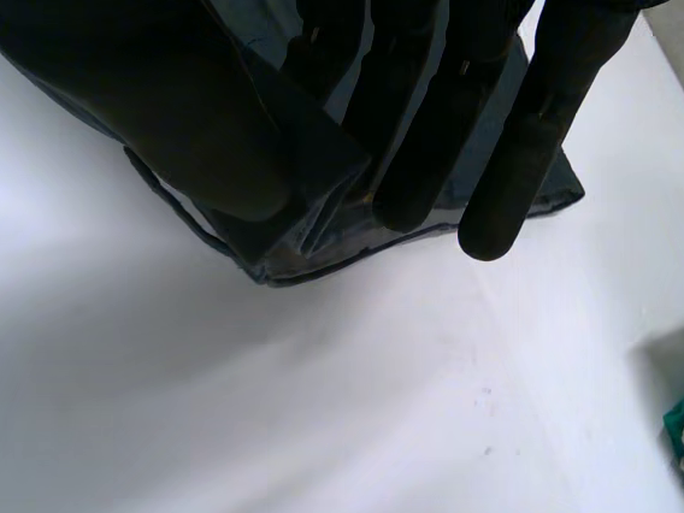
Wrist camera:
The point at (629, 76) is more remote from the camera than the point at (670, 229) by 3 in.
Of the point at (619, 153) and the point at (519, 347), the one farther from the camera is the point at (619, 153).
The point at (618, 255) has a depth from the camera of 16 in.
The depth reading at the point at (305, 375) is 9 in.
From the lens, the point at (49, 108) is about 8 in away.
